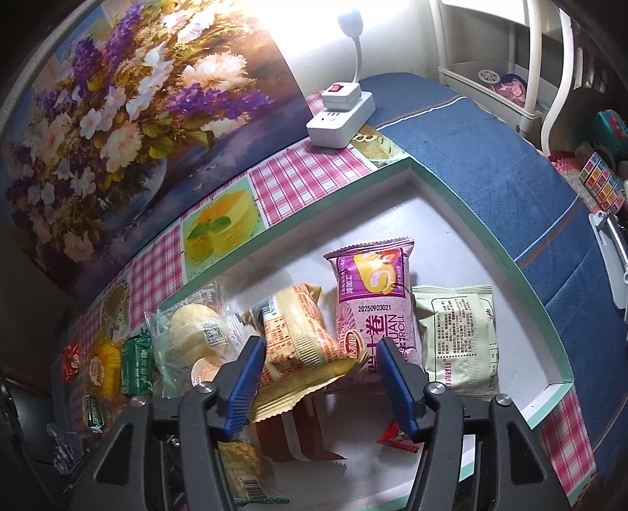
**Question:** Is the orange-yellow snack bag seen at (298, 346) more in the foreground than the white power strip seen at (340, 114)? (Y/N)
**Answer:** Y

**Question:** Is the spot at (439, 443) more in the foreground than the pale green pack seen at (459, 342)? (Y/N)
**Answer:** Y

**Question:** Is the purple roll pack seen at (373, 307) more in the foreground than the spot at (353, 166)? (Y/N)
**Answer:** Y

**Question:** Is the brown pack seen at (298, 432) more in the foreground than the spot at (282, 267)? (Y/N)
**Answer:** Y

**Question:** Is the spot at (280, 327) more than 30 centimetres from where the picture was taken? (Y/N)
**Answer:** N

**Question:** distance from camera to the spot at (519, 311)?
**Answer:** 13.3 centimetres

